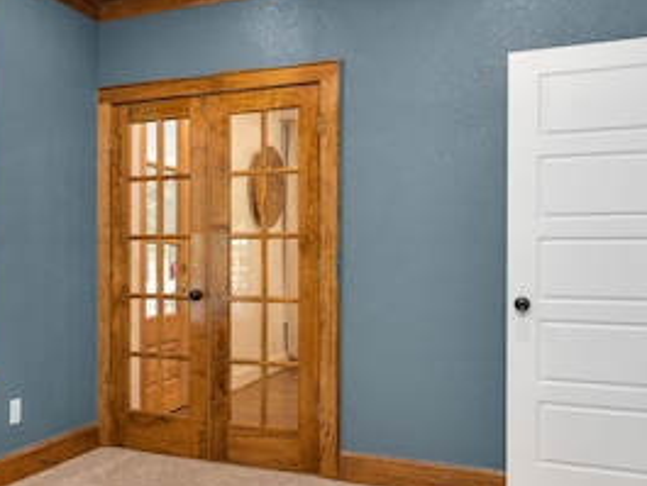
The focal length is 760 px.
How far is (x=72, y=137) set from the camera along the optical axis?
424 centimetres

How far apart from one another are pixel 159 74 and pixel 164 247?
3.38 ft

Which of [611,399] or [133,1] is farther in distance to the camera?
[133,1]

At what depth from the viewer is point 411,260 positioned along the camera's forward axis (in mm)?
4029

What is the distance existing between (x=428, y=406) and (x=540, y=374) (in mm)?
573

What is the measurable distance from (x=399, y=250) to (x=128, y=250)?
1602mm

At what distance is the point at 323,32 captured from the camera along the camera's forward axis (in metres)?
4.18

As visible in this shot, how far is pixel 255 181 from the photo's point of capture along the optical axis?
14.1 ft

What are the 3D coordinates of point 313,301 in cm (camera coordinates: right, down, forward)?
(-8, 32, 415)

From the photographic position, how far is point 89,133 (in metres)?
4.43

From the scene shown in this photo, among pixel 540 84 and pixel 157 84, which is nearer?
pixel 540 84

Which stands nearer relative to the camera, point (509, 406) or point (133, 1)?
point (509, 406)

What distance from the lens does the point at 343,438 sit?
4.06 metres

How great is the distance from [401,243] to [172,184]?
1.38 m

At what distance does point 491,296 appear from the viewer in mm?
3906

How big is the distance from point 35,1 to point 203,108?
3.62 ft

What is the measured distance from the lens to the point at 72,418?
163 inches

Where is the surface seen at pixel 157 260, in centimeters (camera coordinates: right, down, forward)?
(-101, 10, 445)

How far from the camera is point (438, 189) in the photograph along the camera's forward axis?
400cm

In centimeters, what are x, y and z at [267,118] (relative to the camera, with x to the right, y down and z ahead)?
(-34, -69, 430)

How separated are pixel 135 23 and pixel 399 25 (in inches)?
61.6
